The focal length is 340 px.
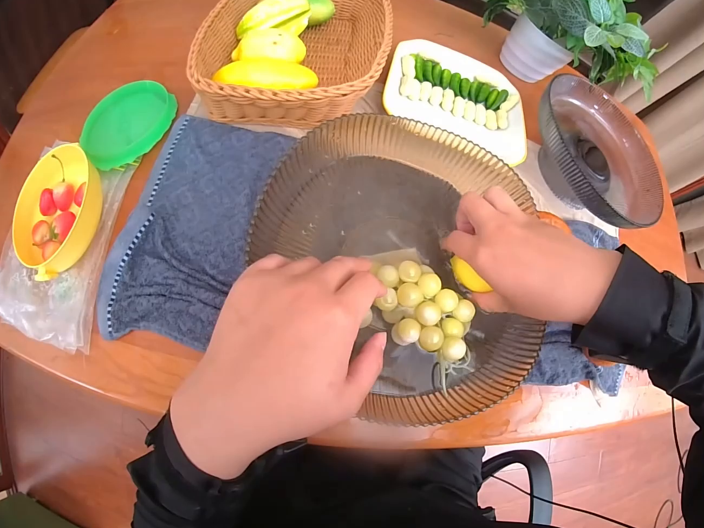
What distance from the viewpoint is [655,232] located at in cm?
46.9

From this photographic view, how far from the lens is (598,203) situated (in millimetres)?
308

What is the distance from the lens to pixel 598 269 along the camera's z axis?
0.182 m

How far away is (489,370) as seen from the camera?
0.873 feet

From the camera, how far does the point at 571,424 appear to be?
12.74 inches

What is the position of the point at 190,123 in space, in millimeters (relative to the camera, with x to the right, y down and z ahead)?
(-194, -159, 329)

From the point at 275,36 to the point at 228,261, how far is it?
25.2cm

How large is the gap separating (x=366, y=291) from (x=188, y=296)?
170 millimetres

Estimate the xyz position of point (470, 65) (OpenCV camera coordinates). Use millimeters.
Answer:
(159, -303, 417)

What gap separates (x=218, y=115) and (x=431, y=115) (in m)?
0.259

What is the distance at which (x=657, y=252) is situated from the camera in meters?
0.453

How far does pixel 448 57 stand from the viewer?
0.413m

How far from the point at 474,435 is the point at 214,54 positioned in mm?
523

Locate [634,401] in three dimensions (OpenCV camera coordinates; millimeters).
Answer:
(428, 217, 347)

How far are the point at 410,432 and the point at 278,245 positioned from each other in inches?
8.38

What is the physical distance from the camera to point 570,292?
19.1 centimetres

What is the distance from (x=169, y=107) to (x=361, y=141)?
236 mm

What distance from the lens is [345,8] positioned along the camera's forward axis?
0.404 metres
